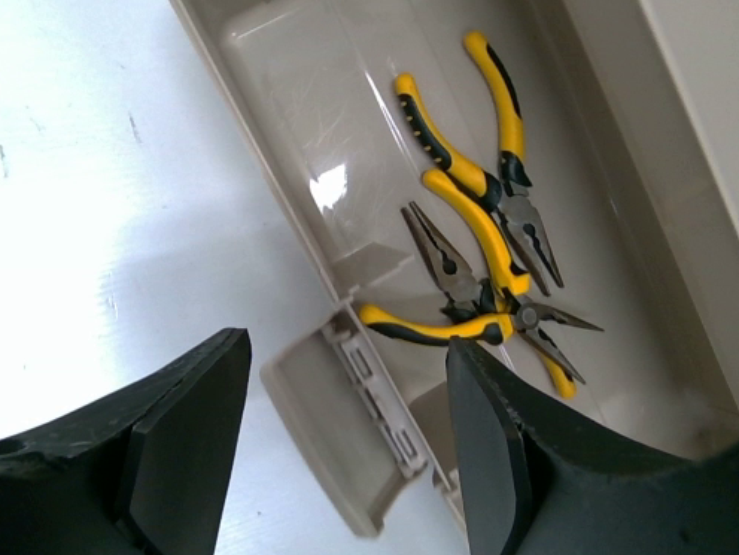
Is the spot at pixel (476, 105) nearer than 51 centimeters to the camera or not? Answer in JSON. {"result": true}
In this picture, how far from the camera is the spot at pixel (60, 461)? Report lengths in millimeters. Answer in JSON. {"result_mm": 65}
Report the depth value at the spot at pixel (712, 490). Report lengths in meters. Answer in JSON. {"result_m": 0.040}
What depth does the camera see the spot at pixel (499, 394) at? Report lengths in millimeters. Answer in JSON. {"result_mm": 100}
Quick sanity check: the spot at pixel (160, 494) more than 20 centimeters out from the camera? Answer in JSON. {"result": false}
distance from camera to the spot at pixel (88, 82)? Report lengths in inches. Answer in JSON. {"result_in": 11.9}
